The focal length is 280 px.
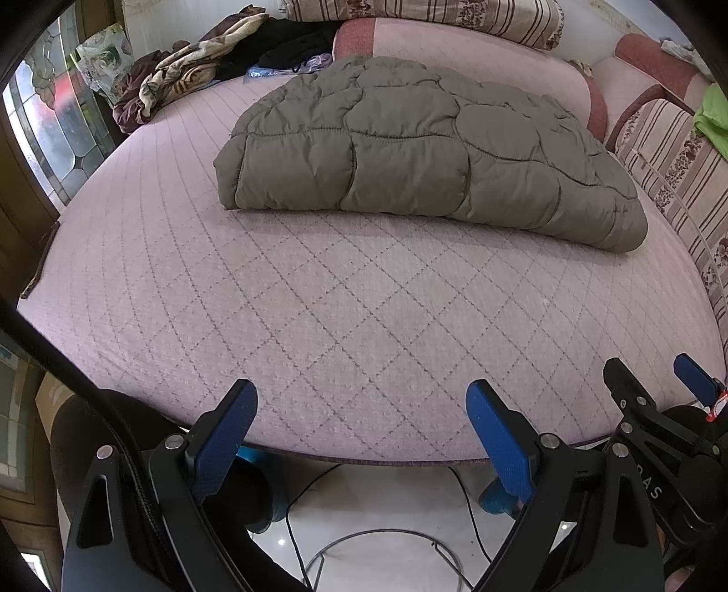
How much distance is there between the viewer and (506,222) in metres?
0.231

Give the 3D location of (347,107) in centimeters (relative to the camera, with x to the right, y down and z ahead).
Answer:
(-1.4, -17.8, 20.7)

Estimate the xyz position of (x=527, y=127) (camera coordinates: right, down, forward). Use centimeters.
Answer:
(17.3, -18.8, 21.4)

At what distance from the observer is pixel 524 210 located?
215 mm

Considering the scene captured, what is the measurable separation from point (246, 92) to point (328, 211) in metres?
0.518

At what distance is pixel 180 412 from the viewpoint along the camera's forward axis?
171 millimetres

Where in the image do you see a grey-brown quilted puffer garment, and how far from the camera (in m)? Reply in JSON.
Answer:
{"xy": [422, 150], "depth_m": 0.197}

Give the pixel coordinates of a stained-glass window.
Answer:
(54, 132)

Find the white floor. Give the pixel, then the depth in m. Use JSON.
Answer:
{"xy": [365, 541], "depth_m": 0.411}

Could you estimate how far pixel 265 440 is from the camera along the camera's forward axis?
0.171 meters

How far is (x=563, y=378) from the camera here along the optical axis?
7.17 inches

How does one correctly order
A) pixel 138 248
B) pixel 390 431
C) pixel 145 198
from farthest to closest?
1. pixel 145 198
2. pixel 138 248
3. pixel 390 431

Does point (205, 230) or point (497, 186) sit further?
point (205, 230)

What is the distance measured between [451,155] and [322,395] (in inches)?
8.23

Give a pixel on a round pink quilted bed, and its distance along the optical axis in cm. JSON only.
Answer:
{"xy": [345, 310], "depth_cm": 20.6}

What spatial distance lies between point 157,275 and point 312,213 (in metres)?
0.166

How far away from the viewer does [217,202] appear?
0.865 ft

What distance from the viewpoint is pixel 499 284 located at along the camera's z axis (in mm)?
221

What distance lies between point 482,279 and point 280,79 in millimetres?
684

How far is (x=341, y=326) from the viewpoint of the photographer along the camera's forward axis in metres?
0.200

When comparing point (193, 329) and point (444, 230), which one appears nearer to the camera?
point (193, 329)
